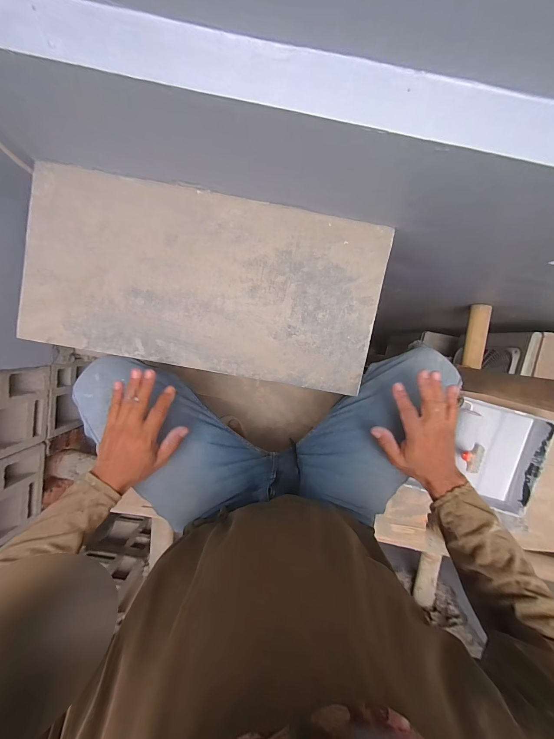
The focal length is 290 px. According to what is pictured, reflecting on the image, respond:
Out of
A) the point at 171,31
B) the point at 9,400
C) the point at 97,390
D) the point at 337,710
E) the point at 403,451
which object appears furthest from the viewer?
the point at 9,400

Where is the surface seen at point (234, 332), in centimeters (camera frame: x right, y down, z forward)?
(-7.5, -6.4, 50.9)

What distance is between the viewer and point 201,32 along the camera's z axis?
271mm

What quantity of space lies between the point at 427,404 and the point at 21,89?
69.4 centimetres

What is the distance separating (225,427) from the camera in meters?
0.558

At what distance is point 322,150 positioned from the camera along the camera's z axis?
2.440 ft

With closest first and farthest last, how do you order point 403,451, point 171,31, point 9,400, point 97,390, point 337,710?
point 337,710 → point 171,31 → point 403,451 → point 97,390 → point 9,400

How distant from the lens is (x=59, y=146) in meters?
0.463

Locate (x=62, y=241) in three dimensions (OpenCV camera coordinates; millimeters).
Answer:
(-357, -213, 484)

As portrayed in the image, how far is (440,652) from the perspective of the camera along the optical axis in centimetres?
21.7

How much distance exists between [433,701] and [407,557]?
3.404 feet

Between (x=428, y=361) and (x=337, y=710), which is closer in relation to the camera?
(x=337, y=710)

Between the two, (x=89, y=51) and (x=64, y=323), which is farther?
(x=64, y=323)

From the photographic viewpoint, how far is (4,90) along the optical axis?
0.366 metres

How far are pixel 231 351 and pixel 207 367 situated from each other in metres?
0.051

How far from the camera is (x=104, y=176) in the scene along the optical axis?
46.4 cm

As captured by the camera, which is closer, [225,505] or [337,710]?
[337,710]

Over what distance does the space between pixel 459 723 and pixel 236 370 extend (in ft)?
1.430

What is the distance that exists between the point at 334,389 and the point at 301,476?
167mm

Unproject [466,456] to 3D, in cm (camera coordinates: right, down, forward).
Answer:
(45.2, 20.9, 69.6)

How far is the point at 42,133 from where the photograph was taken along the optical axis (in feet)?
1.424

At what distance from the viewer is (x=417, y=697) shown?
18.4 cm

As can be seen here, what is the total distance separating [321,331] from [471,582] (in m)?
0.404
